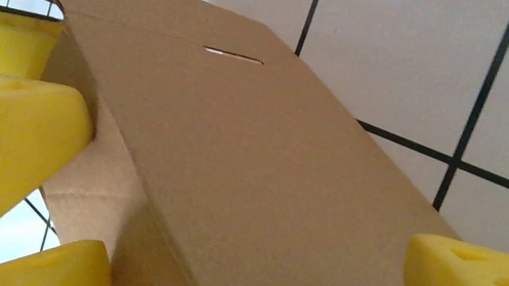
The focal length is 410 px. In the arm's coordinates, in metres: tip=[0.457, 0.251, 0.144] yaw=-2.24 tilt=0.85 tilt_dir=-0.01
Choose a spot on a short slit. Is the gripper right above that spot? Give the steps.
Short slit: at (235, 55)
Where the gripper would land: (254, 258)
Gap right in the picture ≈ -0.044 m
Gap up in the picture ≈ 0.071 m
Picture right, in the arm's axes = (cos(yaw), sin(yaw)) = (cos(-2.24), sin(-2.24)) = (-0.620, -0.784)
Picture up, in the arm's axes = (-sin(yaw), cos(yaw)) = (0.784, -0.620)
Move = gap right × picture right + gap up × picture up = -0.044 × (-0.620, -0.784) + 0.071 × (0.784, -0.620) = (0.083, -0.010) m
Goal = tip + move = (0.457, 0.251) + (0.083, -0.010) = (0.540, 0.241) m
Distance to move = √(0.083² + (-0.010)²) = 0.084 m
Lined up (within 0.02 m)? 0.084 ≥ 0.02, so no
